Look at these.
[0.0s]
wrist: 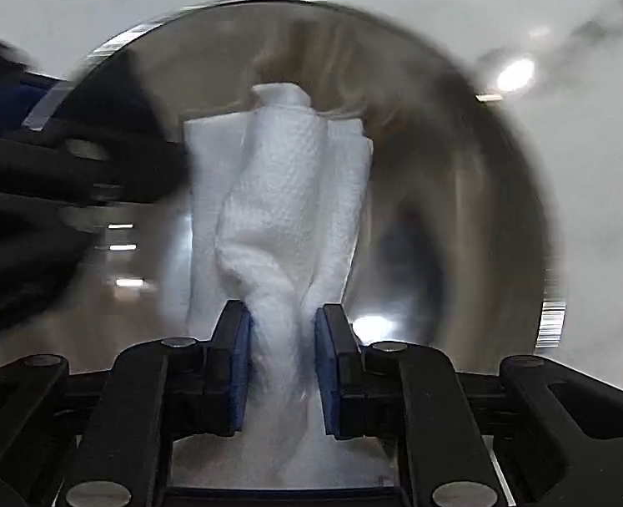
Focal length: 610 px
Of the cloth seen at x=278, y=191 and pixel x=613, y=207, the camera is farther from pixel x=613, y=207.
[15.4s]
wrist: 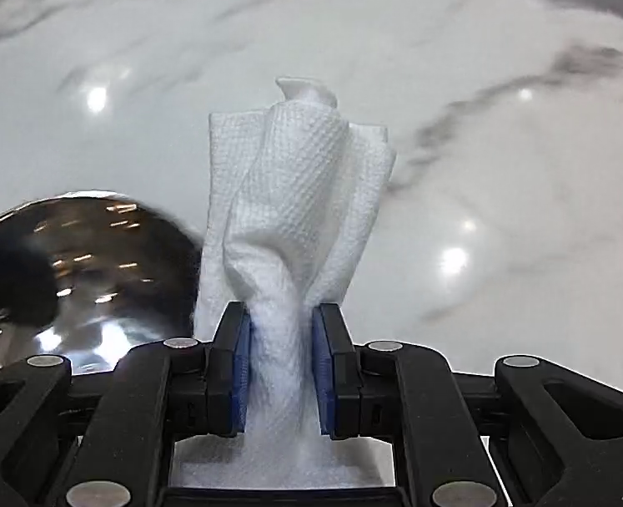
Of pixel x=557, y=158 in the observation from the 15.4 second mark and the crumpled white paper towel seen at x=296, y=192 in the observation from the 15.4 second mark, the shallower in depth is the crumpled white paper towel seen at x=296, y=192 in the observation from the 15.4 second mark.
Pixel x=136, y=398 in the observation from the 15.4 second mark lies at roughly 8 centimeters from the camera.
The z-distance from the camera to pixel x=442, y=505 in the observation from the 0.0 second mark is 6 centimeters.
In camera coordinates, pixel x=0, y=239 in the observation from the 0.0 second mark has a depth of 9 centimeters.
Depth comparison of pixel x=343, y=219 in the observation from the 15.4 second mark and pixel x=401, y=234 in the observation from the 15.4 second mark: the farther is pixel x=401, y=234 in the observation from the 15.4 second mark.
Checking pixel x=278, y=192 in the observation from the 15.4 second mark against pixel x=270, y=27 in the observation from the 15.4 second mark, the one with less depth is pixel x=278, y=192 in the observation from the 15.4 second mark.
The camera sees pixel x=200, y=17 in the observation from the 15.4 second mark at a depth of 40 centimeters.
